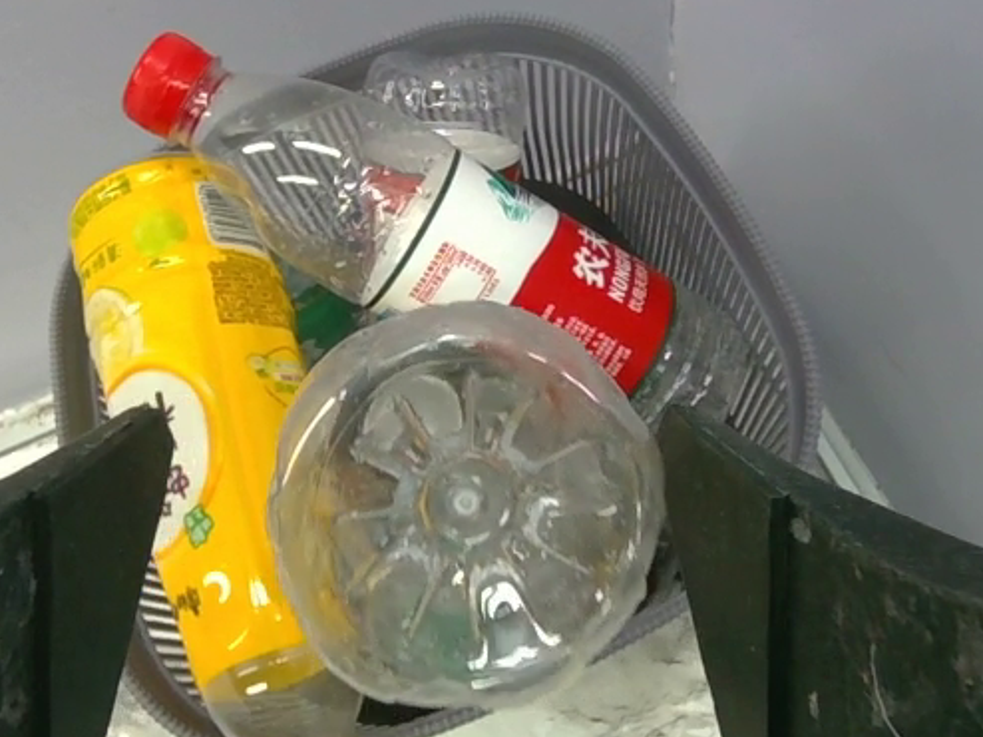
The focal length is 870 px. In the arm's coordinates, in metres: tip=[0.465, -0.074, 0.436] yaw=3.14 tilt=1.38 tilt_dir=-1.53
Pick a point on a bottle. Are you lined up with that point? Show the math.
Bottle: at (387, 214)
Where the gripper would land if lowered vertically: (582, 678)
Offset right in the picture ~ -0.029 m
Offset up in the picture ~ 0.105 m
Picture right, in the arm's axes = (cos(yaw), sin(yaw)) = (cos(3.14), sin(3.14)) = (-1.000, 0.002)
Picture up, in the arm's axes = (-sin(yaw), cos(yaw)) = (-0.002, -1.000)
Move = offset right * picture right + offset up * picture up = -0.029 * (-1.000, 0.002) + 0.105 * (-0.002, -1.000) = (0.029, -0.105) m
New position = tip + move = (0.465, -0.074) + (0.029, -0.105) = (0.494, -0.179) m
Distance to move = sqrt(0.029**2 + (-0.105)**2) = 0.109 m
Lined up (within 0.02 m)? 0.109 >= 0.02, so no
